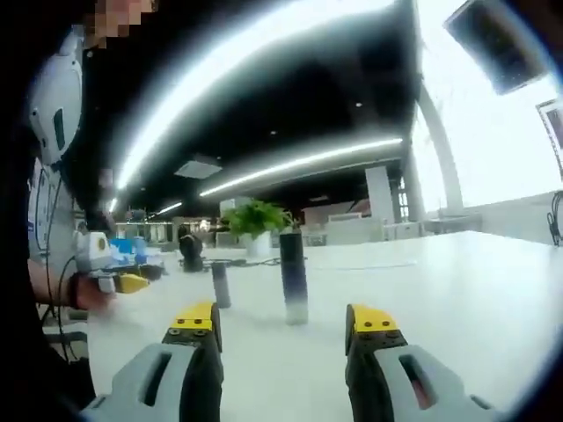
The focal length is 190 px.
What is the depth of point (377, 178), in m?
4.40
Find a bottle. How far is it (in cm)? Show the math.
Location: (292, 277)
Endpoints: (282, 279), (305, 276)
Apparent size = sqrt((305 - 282)**2 + (279 - 276)**2) = 23 px
Physical size ~ 2.9 cm
Depth = focal length * physical size / apparent size = 190 * 2.9 / 23 = 24.0 cm
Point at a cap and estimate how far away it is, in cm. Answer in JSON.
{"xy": [220, 285], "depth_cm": 26.5}
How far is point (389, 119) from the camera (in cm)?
261.3
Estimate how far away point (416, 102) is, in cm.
192.2
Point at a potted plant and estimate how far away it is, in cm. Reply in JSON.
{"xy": [254, 220], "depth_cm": 94.2}
